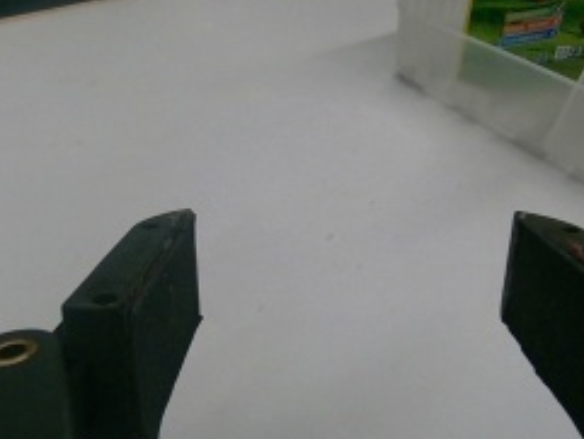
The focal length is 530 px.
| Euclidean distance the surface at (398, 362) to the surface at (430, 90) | 8.5 inches |
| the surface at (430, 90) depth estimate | 14.0 inches |
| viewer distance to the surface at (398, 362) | 8.1 inches |
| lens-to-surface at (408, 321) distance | 8.7 inches |
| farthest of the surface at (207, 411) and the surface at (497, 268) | the surface at (497, 268) |
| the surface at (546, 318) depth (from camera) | 3.5 inches |
